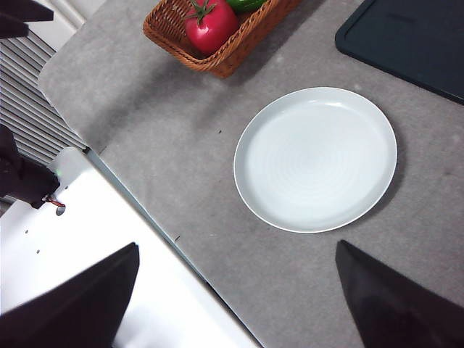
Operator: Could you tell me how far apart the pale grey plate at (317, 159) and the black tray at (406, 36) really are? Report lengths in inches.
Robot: 7.5 inches
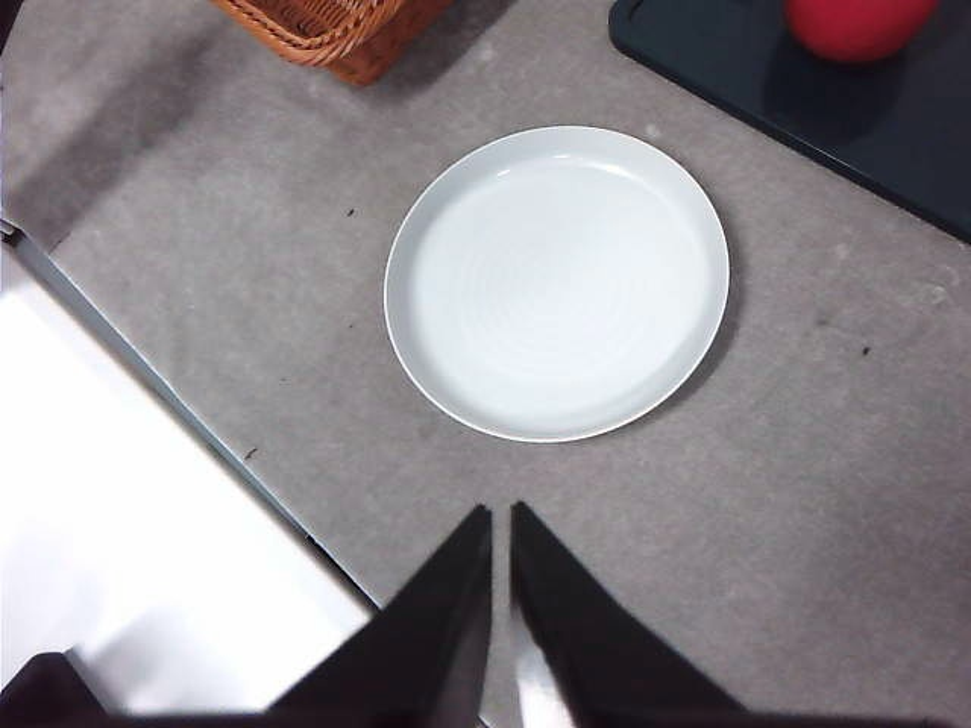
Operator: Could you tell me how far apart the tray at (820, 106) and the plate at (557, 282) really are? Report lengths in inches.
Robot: 6.8 inches
